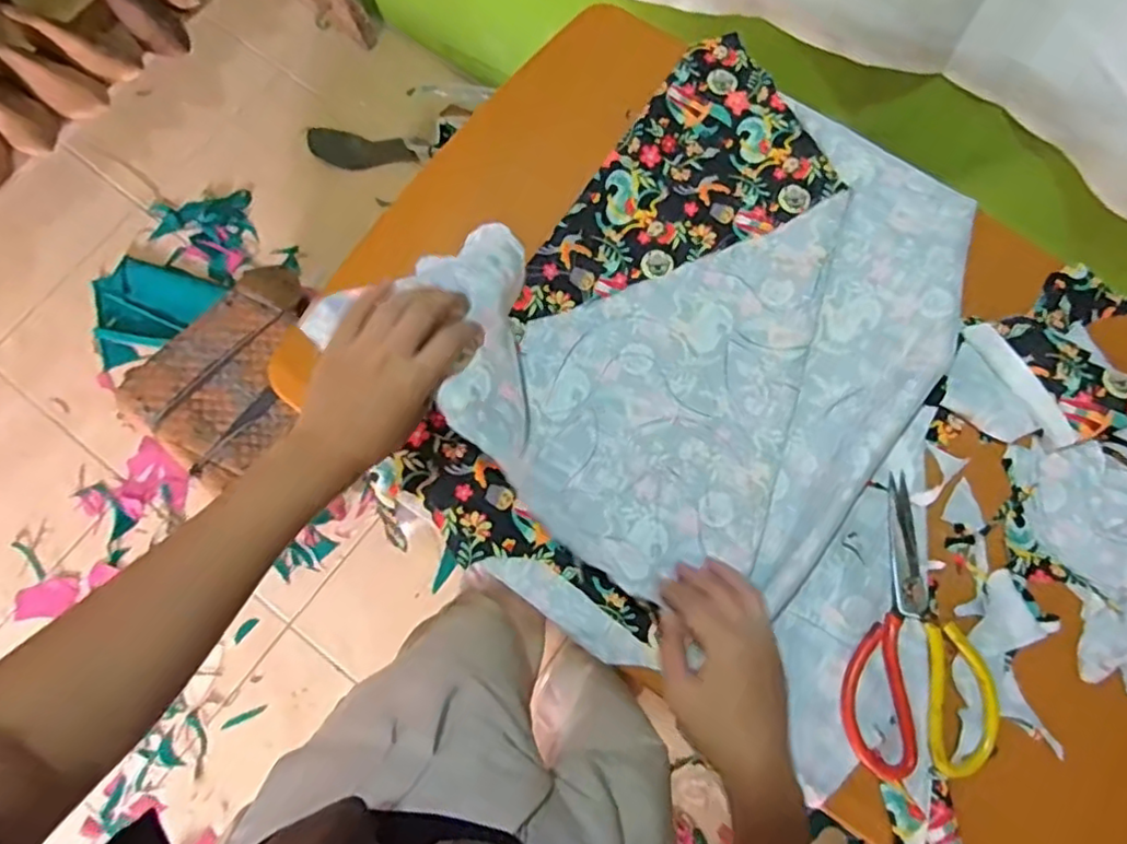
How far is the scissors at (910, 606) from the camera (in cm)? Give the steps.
Edge pixels: (887, 490), (997, 741)
Physical span across the view ≈ 20.4 cm
Span in the image = √((997 − 887)² + (741 − 490)²) = 274 px
Focal length ≈ 670 px
Distance from the camera = focal length × physical span ÷ span in the image = 670 × 20.4 ÷ 274 = 49.9 cm
